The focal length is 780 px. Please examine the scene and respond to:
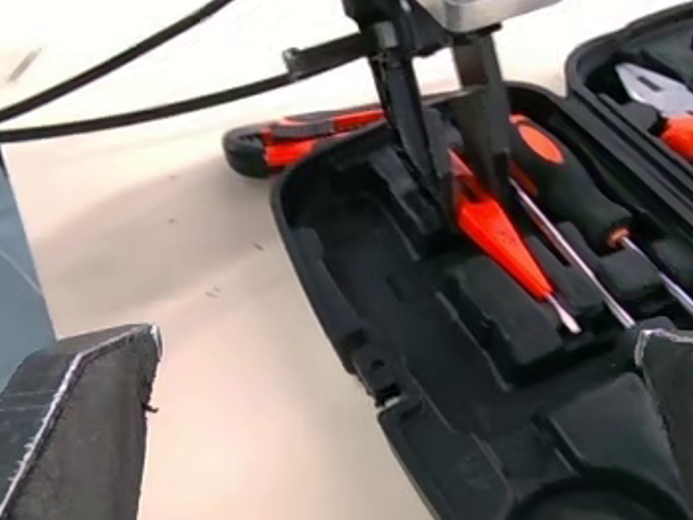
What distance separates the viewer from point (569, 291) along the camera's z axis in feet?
0.932

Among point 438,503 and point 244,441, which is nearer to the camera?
point 438,503

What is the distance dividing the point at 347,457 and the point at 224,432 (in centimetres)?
4.9

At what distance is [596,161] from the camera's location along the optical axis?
333 mm

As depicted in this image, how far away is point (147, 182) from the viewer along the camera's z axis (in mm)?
401

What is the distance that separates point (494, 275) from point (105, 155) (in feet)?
0.760

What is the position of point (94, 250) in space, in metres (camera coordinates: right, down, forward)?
(-0.118, -0.004, 0.374)

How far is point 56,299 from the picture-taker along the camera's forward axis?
35.4cm

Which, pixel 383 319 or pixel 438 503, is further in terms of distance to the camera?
pixel 383 319

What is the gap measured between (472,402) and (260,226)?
14.2cm

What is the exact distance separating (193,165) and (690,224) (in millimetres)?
237

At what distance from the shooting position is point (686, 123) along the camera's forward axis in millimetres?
332

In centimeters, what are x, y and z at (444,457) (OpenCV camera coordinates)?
(3.1, 6.3, 24.5)

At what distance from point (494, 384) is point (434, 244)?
70 mm

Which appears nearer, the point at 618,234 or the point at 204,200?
the point at 618,234

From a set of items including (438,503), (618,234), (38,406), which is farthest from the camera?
(618,234)

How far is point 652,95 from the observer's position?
1.166 feet

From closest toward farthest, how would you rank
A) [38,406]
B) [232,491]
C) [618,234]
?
[38,406]
[232,491]
[618,234]

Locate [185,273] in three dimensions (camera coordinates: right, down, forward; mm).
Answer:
(-71, 7, 352)

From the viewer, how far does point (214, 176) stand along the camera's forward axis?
1.302 feet

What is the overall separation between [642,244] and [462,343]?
7.9 centimetres

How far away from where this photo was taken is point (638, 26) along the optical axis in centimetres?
38.2

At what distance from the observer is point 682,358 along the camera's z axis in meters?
0.092
